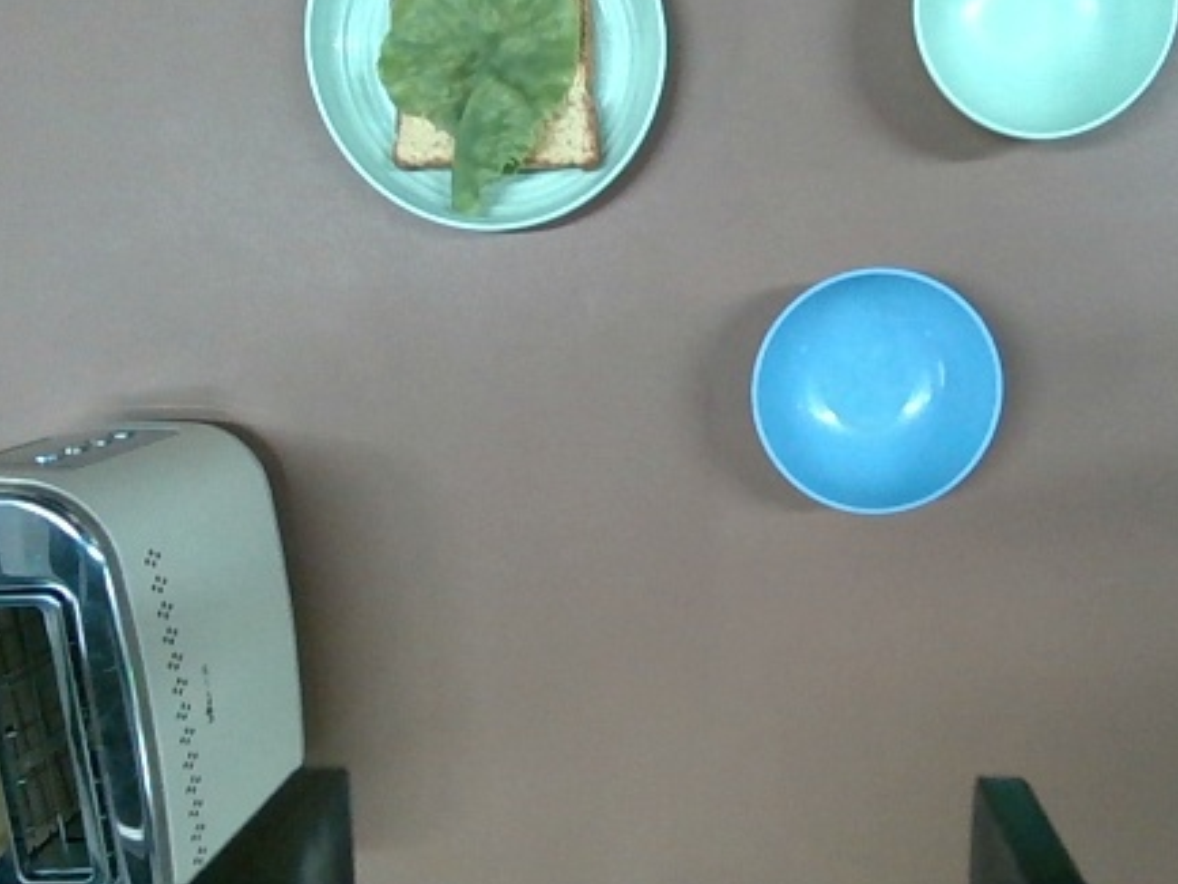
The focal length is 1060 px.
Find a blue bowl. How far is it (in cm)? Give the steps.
Pixel: (880, 376)
Edge pixels: (752, 391), (1002, 391)
Span in the image = 1002 − 752 = 250 px
Actual span ≈ 13.7 cm
Depth = focal length × actual span ÷ span in the image = 1060 × 13.7 ÷ 250 = 58.1 cm
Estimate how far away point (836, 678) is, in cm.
66.1
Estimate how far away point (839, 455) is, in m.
0.608
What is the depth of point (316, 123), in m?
0.607
